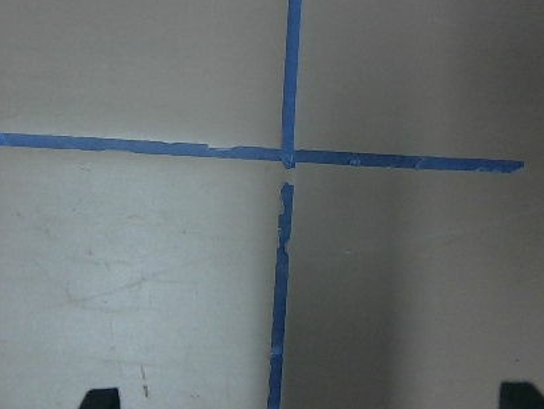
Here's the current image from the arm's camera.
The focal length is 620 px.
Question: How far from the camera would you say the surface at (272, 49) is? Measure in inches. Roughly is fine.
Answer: 18 in

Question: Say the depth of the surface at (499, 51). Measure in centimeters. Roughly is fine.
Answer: 47 cm

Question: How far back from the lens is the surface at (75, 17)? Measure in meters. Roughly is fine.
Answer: 0.46 m

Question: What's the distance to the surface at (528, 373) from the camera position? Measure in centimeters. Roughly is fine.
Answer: 51 cm

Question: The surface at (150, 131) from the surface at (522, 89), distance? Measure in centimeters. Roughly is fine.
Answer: 28 cm

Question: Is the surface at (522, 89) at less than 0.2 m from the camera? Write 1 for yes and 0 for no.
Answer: 0

